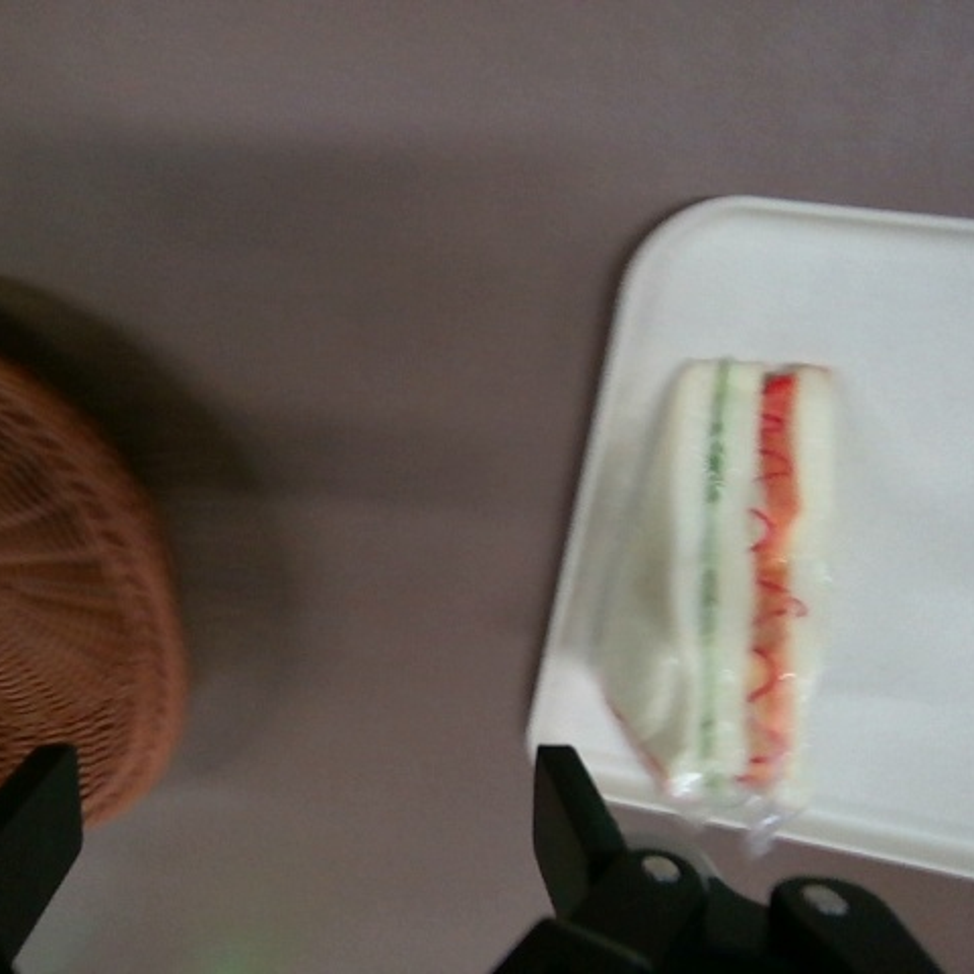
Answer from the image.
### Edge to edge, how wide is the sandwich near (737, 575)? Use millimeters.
77 mm

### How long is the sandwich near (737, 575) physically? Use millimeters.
156 mm

